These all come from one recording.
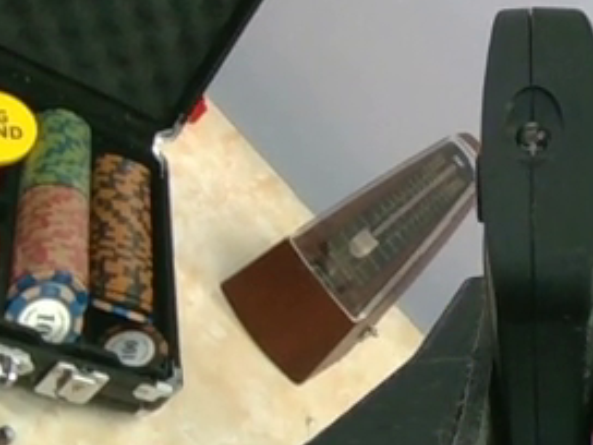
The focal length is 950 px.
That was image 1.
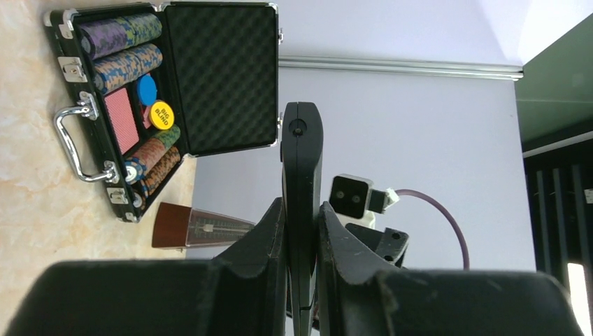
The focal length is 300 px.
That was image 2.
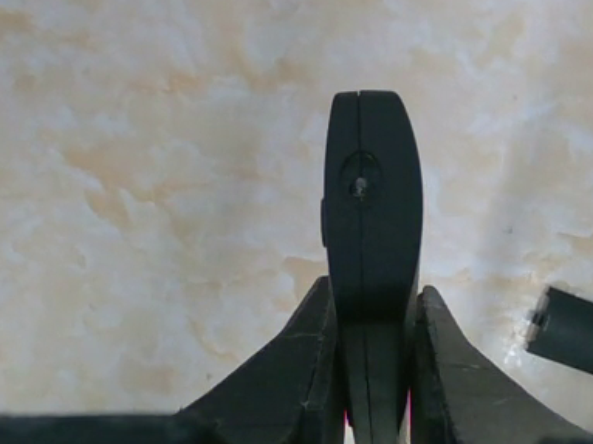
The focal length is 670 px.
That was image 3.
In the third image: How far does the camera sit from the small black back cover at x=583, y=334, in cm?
35.2
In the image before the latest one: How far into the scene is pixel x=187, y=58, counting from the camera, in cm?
56.6
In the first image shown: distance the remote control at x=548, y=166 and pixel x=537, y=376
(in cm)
2.4
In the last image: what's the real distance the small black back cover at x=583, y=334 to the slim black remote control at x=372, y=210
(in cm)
30.1
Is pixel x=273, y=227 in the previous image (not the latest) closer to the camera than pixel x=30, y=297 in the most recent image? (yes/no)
Yes
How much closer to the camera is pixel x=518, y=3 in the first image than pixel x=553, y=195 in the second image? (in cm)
136.2
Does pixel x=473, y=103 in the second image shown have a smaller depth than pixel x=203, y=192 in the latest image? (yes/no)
No
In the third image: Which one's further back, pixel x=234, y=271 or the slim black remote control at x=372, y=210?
pixel x=234, y=271
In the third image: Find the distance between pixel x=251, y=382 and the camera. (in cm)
9.2
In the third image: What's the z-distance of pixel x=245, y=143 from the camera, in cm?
35.2
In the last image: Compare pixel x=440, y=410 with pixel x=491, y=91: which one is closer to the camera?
pixel x=440, y=410
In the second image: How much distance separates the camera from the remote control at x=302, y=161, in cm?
9.6
